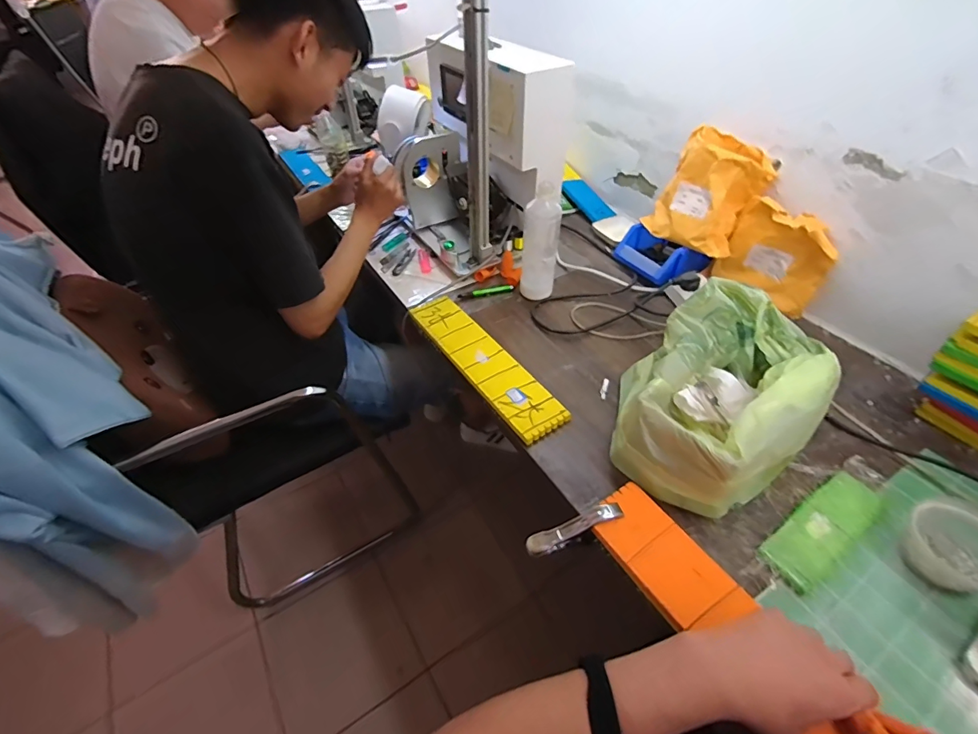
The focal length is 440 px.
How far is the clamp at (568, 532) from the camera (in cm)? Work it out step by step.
Endpoints: (527, 551), (619, 507)
Actual size ≈ 12.1 cm
Size in the image = √((619 - 527)² + (551 - 507)²) = 102 px
Distance from the camera = focal length · actual size / size in the image = 440 · 12.1 / 102 = 52.2 cm
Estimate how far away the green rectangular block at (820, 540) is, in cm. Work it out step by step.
Endpoints: (866, 485), (780, 576)
Actual size ≈ 14.7 cm
Size in the image = √((866 - 780)² + (576 - 485)²) = 125 px
Distance from the camera = focal length · actual size / size in the image = 440 · 14.7 / 125 = 51.7 cm
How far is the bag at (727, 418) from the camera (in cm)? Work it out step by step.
Endpoints: (785, 315), (645, 491)
Actual size ≈ 29.9 cm
Size in the image = √((785 - 645)² + (491 - 315)²) = 225 px
Distance from the camera = focal length · actual size / size in the image = 440 · 29.9 / 225 = 58.5 cm
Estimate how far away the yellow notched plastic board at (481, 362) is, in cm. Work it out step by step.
Endpoints: (424, 304), (551, 432)
Actual size ≈ 29.8 cm
Size in the image = √((551 - 424)² + (432 - 304)²) = 180 px
Distance from the camera = focal length · actual size / size in the image = 440 · 29.8 / 180 = 72.8 cm
